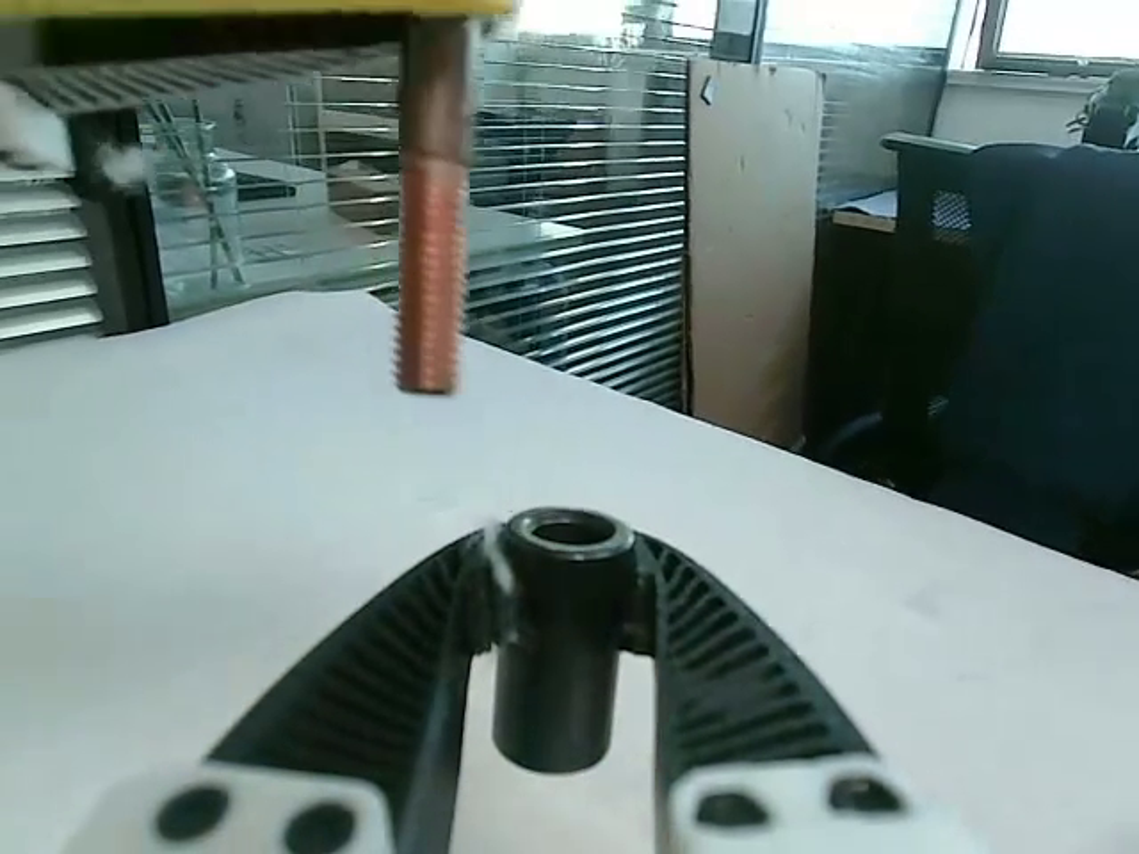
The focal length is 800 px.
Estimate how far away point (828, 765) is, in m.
0.080
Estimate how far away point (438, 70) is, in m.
0.104
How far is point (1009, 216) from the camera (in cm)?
55.1
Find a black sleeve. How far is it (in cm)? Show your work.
Pixel: (565, 632)
Edges: (565, 507), (565, 773)
Apparent size = 773 - 507 = 266 px
True size: about 4.2 cm
Depth = focal length * true size / apparent size = 800 * 4.2 / 266 = 12.6 cm
